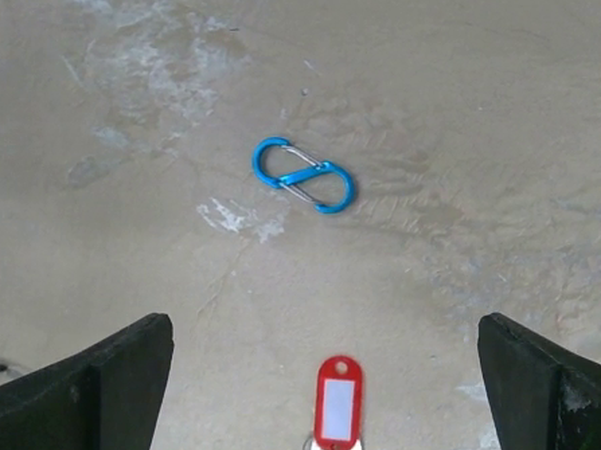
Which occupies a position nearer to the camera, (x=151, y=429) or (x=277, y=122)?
(x=151, y=429)

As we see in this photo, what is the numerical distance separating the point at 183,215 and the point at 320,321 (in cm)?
8.7

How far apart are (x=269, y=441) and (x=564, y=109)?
212mm

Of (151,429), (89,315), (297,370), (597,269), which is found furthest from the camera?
(89,315)

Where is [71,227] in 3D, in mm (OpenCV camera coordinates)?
(-120, 2, 284)

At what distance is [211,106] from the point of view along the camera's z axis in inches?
10.53

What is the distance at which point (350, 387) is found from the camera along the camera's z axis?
0.824 feet

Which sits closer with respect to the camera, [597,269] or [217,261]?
[597,269]

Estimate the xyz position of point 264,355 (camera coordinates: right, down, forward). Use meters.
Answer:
(-0.018, 0.066, 0.263)

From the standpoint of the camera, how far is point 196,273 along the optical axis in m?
0.270

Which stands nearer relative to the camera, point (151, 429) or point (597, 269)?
point (151, 429)

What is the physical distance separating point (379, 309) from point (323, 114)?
97mm

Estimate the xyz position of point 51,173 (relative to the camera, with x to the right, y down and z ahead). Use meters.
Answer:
(-0.131, -0.026, 0.286)

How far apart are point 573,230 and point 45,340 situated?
0.275 meters

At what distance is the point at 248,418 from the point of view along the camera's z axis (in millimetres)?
265

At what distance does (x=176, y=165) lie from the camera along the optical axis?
0.891 ft

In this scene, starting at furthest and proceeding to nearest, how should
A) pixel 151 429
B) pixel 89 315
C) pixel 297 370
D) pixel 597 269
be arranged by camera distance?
pixel 89 315
pixel 297 370
pixel 597 269
pixel 151 429

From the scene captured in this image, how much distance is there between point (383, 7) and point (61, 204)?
7.51 inches

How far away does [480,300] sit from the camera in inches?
9.48

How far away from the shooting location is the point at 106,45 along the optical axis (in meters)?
0.279

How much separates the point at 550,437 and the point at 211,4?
0.798 ft

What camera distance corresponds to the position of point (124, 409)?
0.375 feet

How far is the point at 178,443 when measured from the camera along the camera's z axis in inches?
10.74
